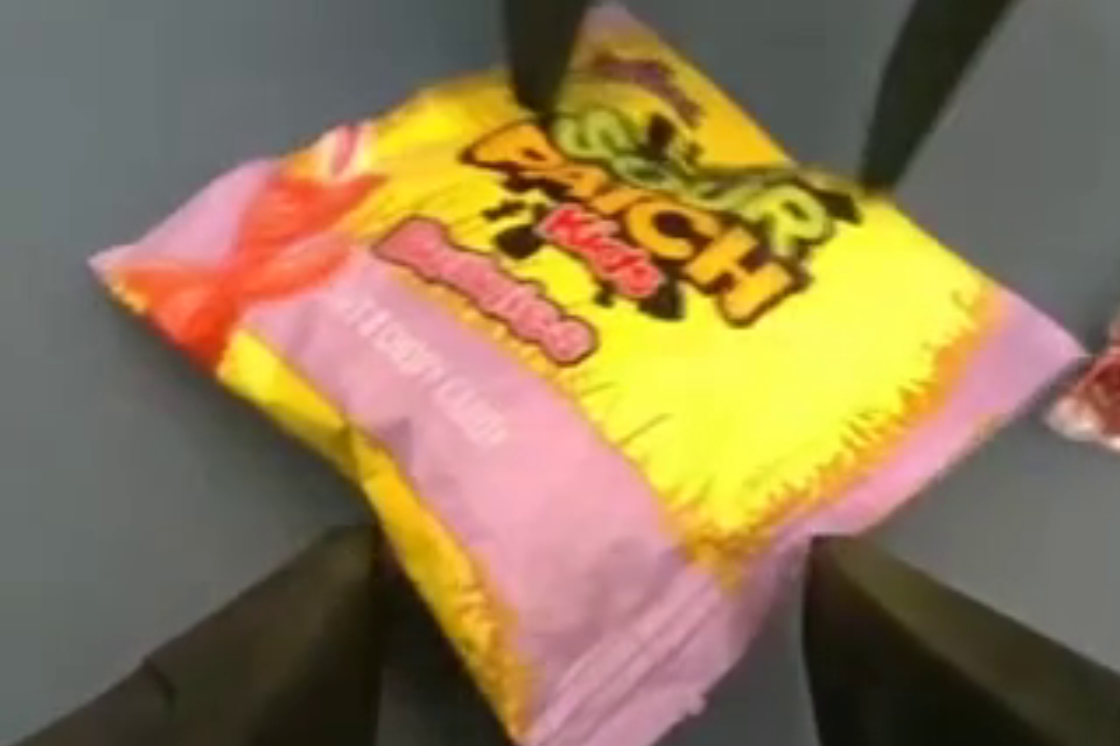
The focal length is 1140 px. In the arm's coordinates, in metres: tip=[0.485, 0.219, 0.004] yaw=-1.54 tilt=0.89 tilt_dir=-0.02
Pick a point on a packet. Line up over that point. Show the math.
Packet: at (635, 355)
Going straight down, the gripper lands at: (609, 570)
Error right in the image ≈ 0.002 m
Error up in the image ≈ 0.017 m
Image right, in the arm's axes = (cos(yaw), sin(yaw)) = (cos(-1.54), sin(-1.54)) = (0.031, -1.000)
Image up, in the arm's axes = (-sin(yaw), cos(yaw)) = (1.000, 0.031)
Move = error right × image right + error up × image up = 0.002 × (0.031, -1.000) + 0.017 × (1.000, 0.031) = (0.017, -0.001) m
Goal = tip + move = (0.485, 0.219) + (0.017, -0.001) = (0.502, 0.218) m
Length of the move = √(0.017² + (-0.001)²) = 0.017 m
Already lined up (within 0.02 m)? 0.017 < 0.02, so yes
